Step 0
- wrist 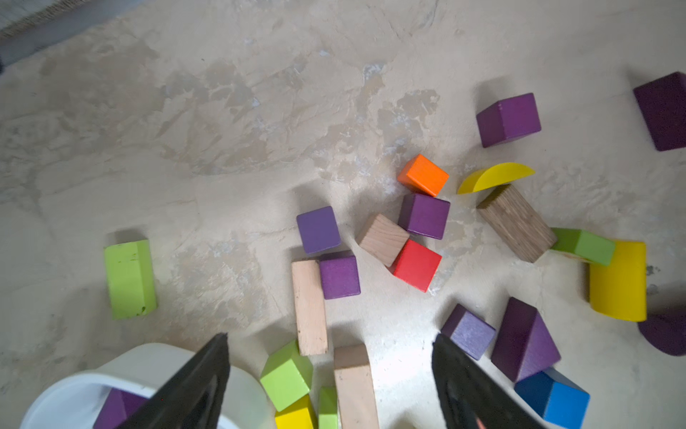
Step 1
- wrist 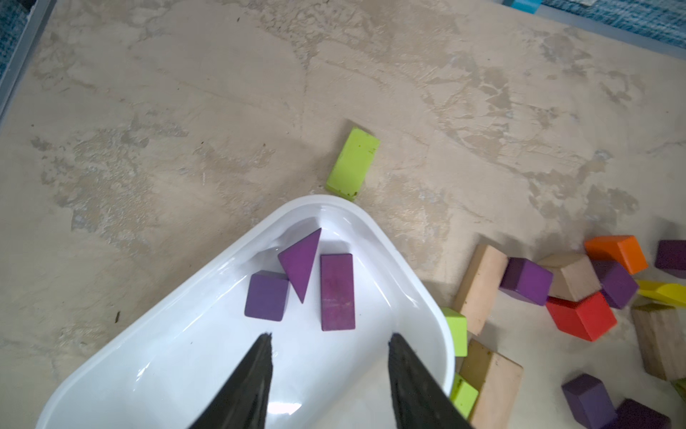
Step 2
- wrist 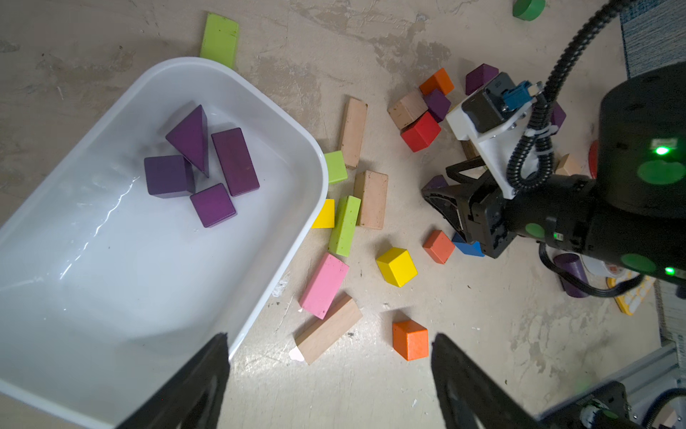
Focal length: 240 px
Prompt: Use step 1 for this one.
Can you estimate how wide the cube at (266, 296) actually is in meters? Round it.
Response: Around 0.03 metres, I'd say.

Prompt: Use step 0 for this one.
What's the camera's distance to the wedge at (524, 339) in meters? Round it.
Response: Looks like 0.19 metres.

